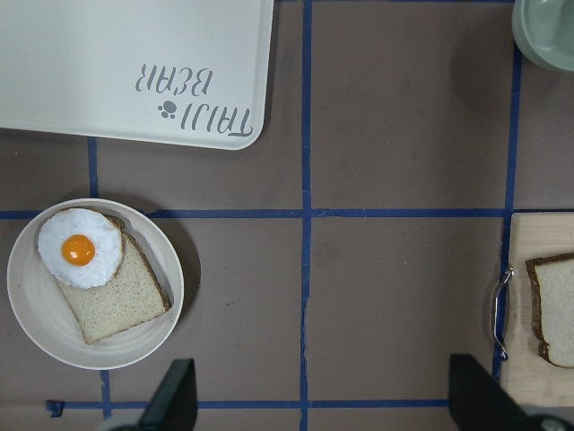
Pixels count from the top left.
- Against the bread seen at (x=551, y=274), is the fried egg positioned right or left in this shot?
[1] left [2] right
- [1]
- Does forward motion of 20 centimeters put the gripper's fingertips on the far side of the point level with the fried egg?
[1] No [2] Yes
- [1]
